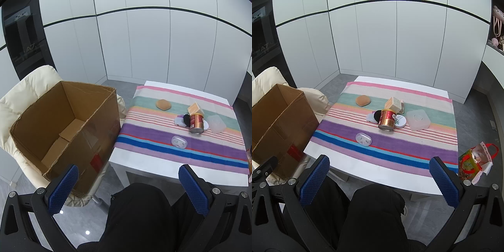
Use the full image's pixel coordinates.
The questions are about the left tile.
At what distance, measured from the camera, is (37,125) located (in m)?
0.369

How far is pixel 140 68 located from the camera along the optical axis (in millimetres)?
1351

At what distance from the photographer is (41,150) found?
408mm

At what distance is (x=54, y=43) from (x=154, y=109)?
43.25 inches

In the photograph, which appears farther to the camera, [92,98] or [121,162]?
[92,98]

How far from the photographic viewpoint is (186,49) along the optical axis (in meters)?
0.915

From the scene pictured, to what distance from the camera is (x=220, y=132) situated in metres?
0.389

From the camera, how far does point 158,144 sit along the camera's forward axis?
0.389 m

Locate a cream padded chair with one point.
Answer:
(13, 100)

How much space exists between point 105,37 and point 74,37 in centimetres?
44.5

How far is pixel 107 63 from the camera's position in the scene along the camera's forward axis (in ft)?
4.979

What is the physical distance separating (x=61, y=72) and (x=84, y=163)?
43.71 inches

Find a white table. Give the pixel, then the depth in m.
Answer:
[148,165], 0.345 m

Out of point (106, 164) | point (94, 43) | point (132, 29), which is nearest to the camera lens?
point (106, 164)

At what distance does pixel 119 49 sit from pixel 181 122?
1.313 metres

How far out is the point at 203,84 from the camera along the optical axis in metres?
1.090

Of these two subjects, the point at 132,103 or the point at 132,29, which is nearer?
the point at 132,103

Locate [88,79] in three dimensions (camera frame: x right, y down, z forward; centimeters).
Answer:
(-47.6, -59.5, 139.5)

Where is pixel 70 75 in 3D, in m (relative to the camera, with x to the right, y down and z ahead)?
(-0.604, -0.558, 1.117)
